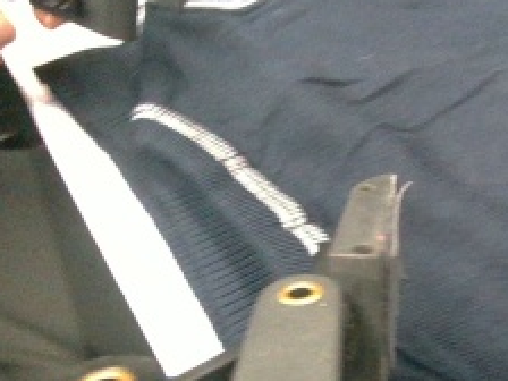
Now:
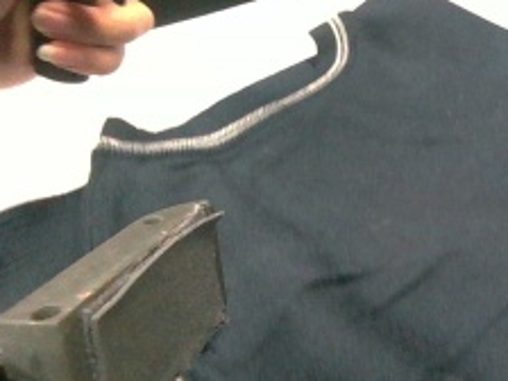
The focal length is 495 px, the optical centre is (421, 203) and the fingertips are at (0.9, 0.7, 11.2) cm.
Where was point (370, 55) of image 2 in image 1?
out of view
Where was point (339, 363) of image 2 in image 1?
[322, 128]
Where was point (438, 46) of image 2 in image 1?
out of view
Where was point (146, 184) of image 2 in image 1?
[184, 28]
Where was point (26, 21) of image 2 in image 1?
out of view
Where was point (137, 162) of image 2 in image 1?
[176, 13]
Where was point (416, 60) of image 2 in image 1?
out of view
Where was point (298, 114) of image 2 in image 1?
out of view
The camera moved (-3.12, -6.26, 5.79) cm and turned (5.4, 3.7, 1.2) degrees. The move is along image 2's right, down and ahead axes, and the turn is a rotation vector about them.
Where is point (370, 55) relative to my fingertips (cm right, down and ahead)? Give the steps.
In image 1: out of view, so can't triangulate
Estimated depth ≈ 33.6 cm
Right of the camera = (x - centre x) · depth / focal length = (370 - 421) · 33.6 / 495 = -3.5 cm
Down from the camera = (y - centre y) · depth / focal length = (55 - 203) · 33.6 / 495 = -10.0 cm
Offset = (right, down, depth) - fingertips = (-3.5, -10.0, 33.6) - (0.9, 0.7, 11.2) = (-4.4, -10.7, 22.4) cm
Would the fingertips close on that exact spot? no
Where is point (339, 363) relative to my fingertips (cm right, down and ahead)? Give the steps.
In image 1: (322, 128)
Lens distortion: small
Corrected for the turn = (322, 128) rotated by (-5.4, -3.7, -1.2) degrees = (288, 177)
Shift in y = 177 - 363 = -186 px
Pixels from centre = 177 - 203 = -26 px
Depth = (focal length · move down - pixels from centre · move ahead) / shift = (495 · (-6.26) - (-26) · 5.79) / (-186) = (-3098.7 - (-150.54)) / (-186) = -2948.16 / (-186) = 15.9 cm
Right of the camera = (x - centre x) · depth / focal length = (339 - 421) · 15.9 / 495 = -2.6 cm
Down from the camera = (y - centre y) · depth / focal length = (363 - 203) · 15.9 / 495 = 5.1 cm
Offset = (right, down, depth) - fingertips = (-2.6, 5.1, 15.9) - (0.9, 0.7, 11.2) = (-3.5, 4.4, 4.7) cm
Would the fingertips close on that exact spot? no
